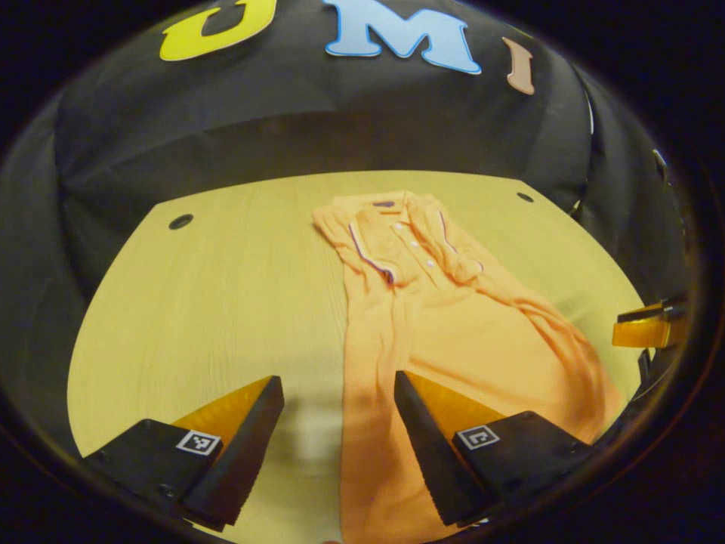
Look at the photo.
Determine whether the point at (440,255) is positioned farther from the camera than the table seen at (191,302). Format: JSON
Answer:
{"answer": true}
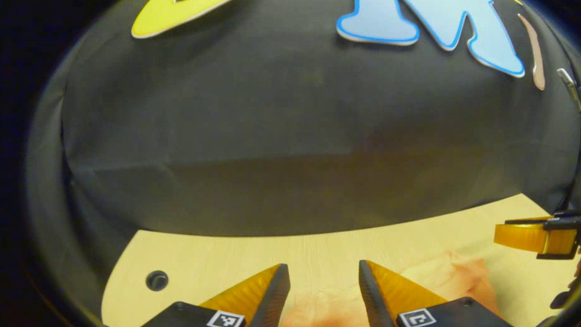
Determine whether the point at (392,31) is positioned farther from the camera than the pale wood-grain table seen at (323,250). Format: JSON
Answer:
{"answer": false}
